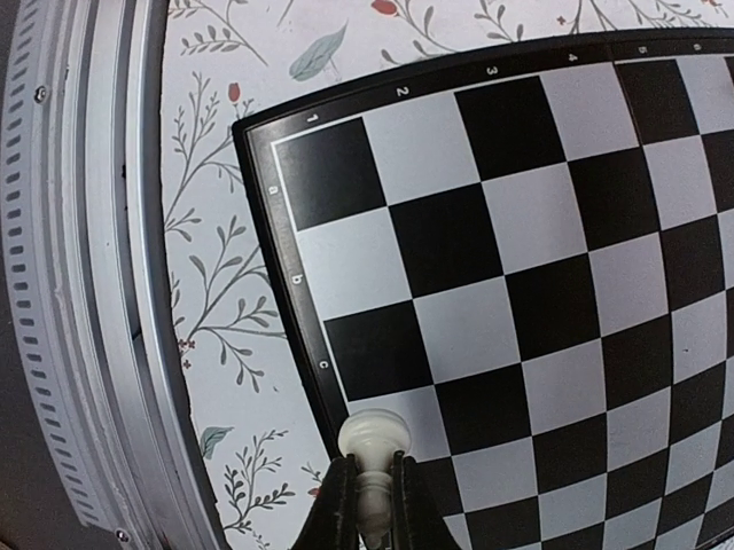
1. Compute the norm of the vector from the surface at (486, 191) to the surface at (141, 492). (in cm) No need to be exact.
24 cm.
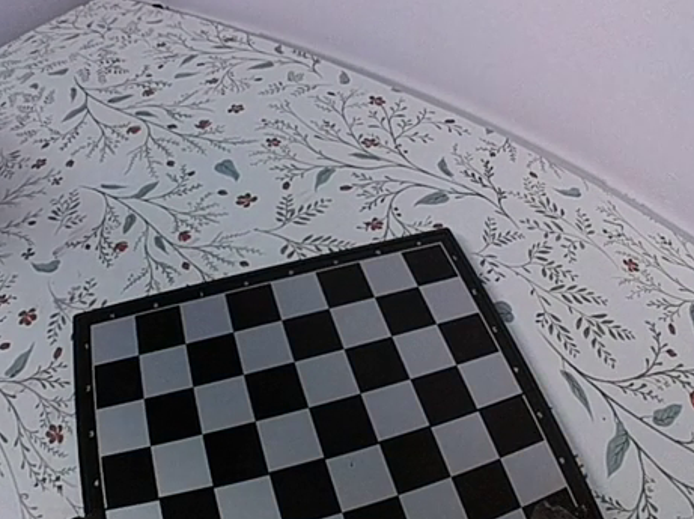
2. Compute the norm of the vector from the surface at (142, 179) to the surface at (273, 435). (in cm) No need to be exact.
27 cm.
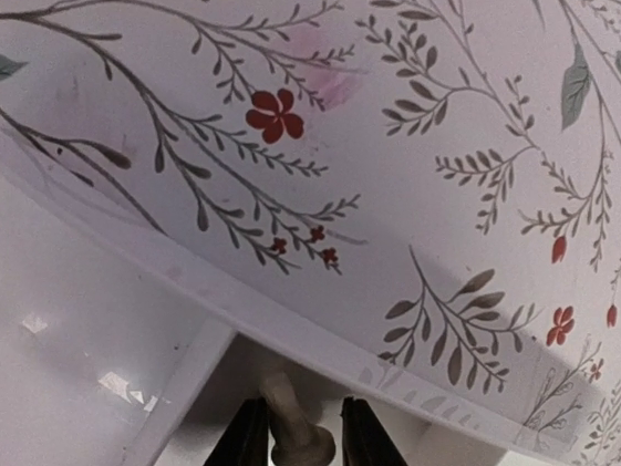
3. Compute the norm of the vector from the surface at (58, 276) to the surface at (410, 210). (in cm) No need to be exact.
10 cm.
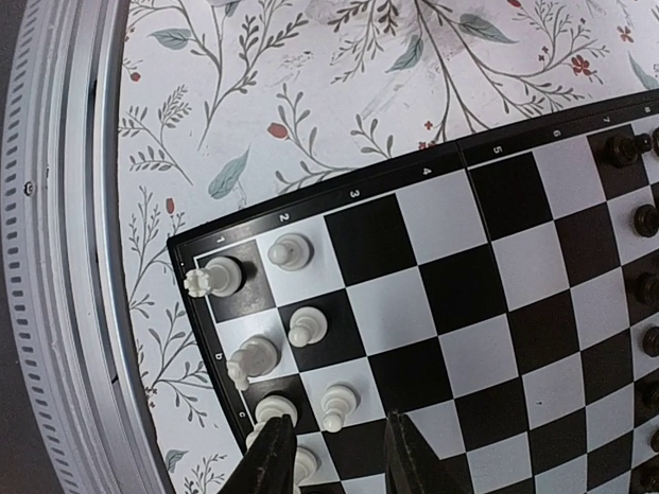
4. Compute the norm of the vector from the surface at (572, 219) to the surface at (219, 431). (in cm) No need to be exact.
21 cm.
